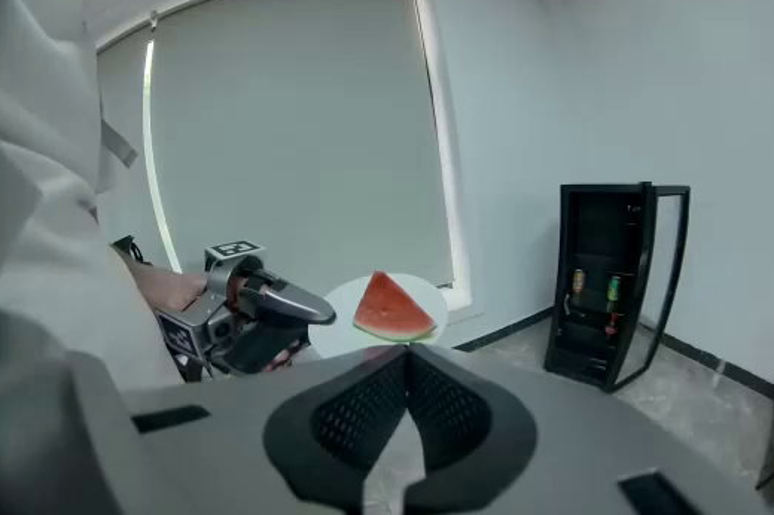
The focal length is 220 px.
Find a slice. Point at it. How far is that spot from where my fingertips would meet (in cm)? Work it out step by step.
Where the fingertips would meet: pixel (401, 346), depth: about 10.7 cm
Slice: pixel (387, 311), depth: about 20.5 cm
Ahead = object depth - fingertip depth = 20.5 - 10.7 = 9.8 cm
Right of the fingertips: about -1.9 cm
Down from the fingertips: about 1.4 cm
Straight-line distance = sqrt(ahead^2 + right^2 + down^2) = sqrt(9.8^2 + (-1.9)^2 + 1.4^2) = 10.1 cm
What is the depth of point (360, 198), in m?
1.180
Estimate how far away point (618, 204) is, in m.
0.877
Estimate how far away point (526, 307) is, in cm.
152.5
